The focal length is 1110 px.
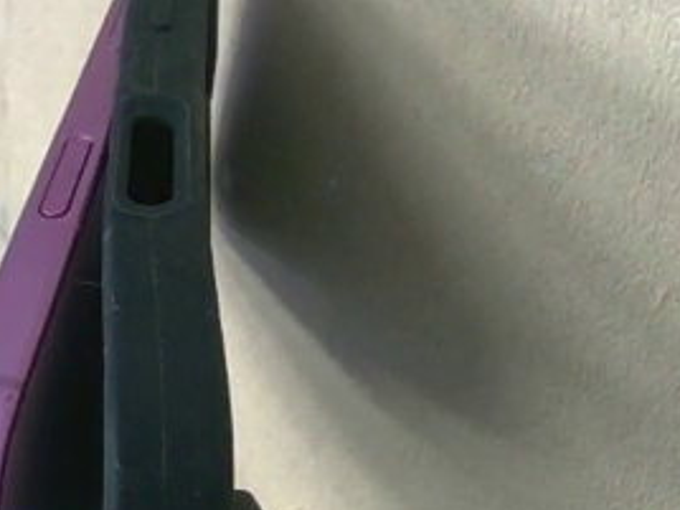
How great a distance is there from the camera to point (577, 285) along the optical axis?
166 millimetres

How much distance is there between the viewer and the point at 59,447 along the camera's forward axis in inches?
5.20

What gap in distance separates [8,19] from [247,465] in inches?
6.23

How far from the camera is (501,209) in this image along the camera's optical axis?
0.177 m

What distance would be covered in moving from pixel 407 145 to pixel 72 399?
80 millimetres

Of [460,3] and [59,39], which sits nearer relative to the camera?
[460,3]

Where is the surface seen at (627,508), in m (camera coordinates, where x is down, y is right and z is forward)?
(0.037, 0.042, 0.164)

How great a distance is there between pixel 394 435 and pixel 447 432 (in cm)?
1.6

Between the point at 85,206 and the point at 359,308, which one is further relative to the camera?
the point at 359,308

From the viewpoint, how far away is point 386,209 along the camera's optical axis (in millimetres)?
200

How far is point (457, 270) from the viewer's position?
0.614ft

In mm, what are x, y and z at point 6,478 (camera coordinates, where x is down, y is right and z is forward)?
(25, -38, 119)

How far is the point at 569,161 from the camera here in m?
0.165

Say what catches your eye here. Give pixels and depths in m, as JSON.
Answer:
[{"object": "matte black case", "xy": [166, 156], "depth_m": 0.136}]

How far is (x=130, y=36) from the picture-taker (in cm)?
15.4

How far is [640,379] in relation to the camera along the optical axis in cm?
16.0

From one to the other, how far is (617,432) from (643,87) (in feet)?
0.159

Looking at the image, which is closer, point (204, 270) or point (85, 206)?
point (204, 270)
